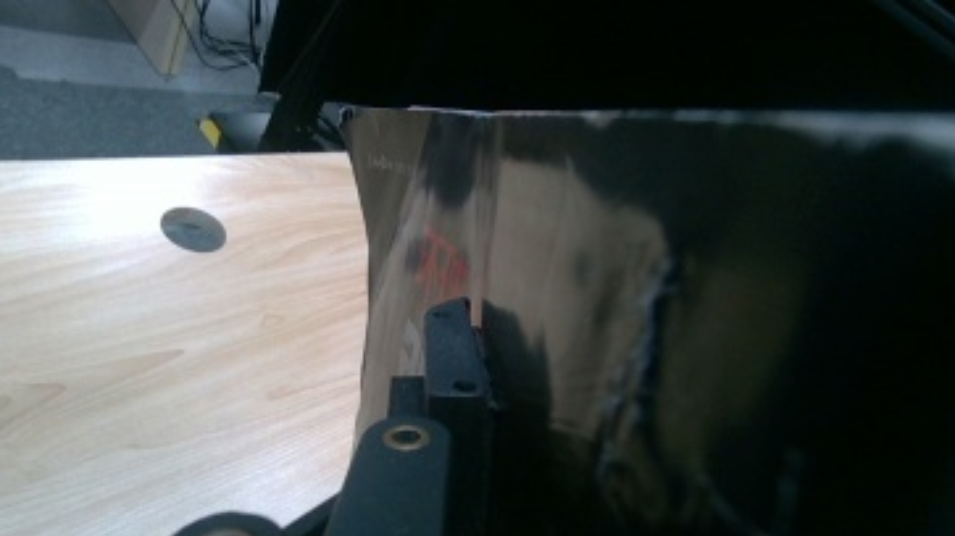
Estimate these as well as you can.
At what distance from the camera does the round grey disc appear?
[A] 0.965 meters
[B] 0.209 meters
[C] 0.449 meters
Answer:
[C] 0.449 meters
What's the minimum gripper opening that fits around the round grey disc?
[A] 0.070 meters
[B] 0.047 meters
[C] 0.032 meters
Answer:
[B] 0.047 meters
